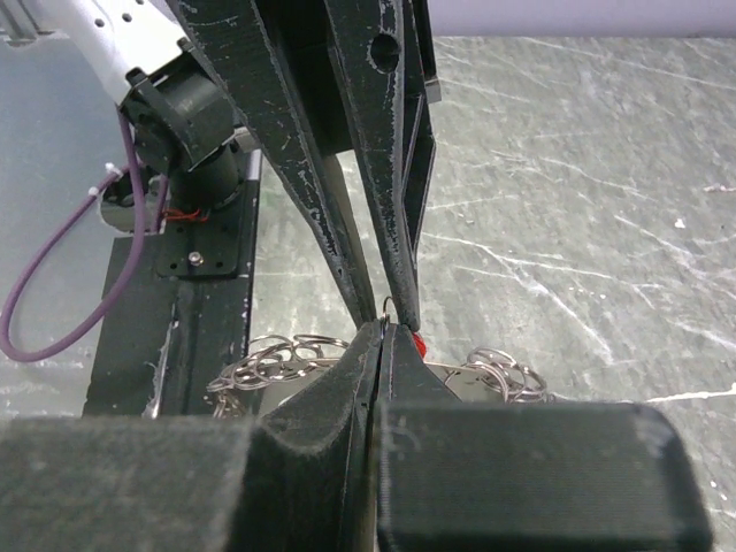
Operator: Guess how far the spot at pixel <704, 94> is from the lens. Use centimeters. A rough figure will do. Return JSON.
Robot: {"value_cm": 60}
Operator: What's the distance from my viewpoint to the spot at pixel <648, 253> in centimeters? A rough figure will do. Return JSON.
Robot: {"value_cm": 48}
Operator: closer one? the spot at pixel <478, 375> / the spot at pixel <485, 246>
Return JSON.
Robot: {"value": "spot at pixel <478, 375>"}
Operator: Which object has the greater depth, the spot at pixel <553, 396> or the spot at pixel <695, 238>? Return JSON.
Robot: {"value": "spot at pixel <695, 238>"}
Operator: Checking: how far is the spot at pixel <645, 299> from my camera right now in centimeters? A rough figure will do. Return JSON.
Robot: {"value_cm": 45}
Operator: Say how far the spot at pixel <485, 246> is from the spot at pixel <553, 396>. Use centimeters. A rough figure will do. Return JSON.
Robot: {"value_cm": 16}
